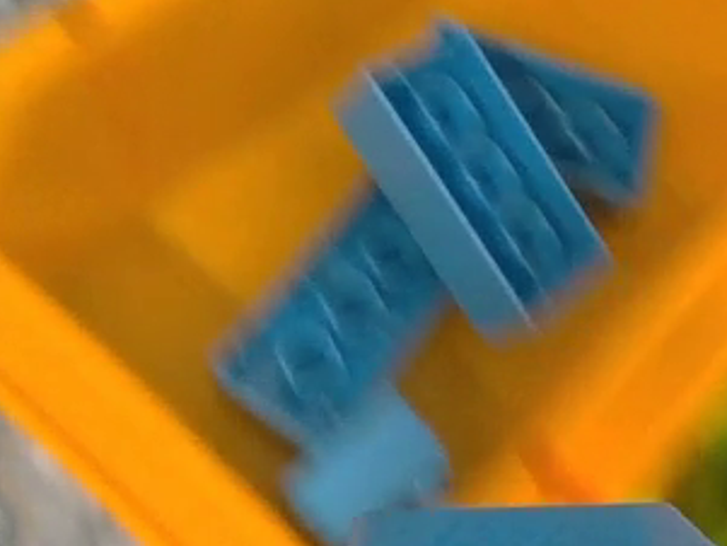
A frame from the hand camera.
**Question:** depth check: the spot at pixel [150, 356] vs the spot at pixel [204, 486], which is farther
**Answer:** the spot at pixel [150, 356]

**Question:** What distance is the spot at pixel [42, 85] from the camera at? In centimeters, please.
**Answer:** ~17.4 centimeters

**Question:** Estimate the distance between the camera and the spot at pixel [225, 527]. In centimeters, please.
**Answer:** ~18.3 centimeters

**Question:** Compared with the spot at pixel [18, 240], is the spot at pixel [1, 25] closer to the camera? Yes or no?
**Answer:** no

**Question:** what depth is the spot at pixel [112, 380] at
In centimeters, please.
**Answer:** ~18.8 centimeters

